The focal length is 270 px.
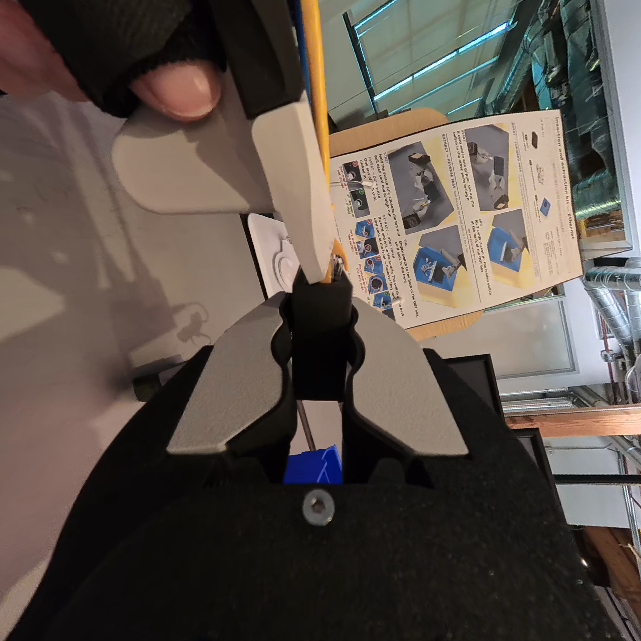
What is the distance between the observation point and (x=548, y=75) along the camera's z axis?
9.969 feet

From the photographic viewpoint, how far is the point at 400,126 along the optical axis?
1.322 ft

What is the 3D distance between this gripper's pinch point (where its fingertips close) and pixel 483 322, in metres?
4.170

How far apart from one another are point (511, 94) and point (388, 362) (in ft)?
20.534

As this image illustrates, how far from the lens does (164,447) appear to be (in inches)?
2.41

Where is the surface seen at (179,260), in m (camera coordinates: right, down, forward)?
(-0.170, -0.072, 0.325)

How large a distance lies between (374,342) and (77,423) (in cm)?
24.5

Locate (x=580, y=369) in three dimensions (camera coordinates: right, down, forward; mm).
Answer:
(3235, 608, 3343)

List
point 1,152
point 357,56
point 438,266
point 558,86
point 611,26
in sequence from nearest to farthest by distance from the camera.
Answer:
point 1,152, point 438,266, point 611,26, point 558,86, point 357,56

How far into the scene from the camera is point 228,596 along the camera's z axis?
0.039m

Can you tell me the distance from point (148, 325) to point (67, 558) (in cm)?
26.6

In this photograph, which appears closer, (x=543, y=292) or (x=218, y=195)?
(x=218, y=195)

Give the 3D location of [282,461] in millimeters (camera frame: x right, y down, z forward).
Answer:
(-24, 88, 167)

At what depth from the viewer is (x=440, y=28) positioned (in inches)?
143.91

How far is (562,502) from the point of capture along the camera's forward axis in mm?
4210

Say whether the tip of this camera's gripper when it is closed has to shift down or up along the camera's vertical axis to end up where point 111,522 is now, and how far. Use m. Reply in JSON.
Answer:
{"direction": "down", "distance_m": 0.047}

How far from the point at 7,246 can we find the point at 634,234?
317.7 centimetres

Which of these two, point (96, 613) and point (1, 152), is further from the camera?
point (1, 152)

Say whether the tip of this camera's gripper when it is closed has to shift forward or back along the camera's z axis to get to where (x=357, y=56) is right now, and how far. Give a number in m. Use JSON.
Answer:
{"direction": "forward", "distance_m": 3.475}

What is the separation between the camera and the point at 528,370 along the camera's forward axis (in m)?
3.628

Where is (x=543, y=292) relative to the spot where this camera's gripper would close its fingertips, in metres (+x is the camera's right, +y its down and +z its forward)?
(2.951, -0.354, 3.413)

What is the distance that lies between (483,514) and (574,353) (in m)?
4.535

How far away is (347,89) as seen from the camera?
4154 mm

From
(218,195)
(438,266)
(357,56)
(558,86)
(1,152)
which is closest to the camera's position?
(218,195)

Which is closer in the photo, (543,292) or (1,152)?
(1,152)

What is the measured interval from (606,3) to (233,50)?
3.320 metres

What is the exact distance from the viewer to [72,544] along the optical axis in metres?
0.047
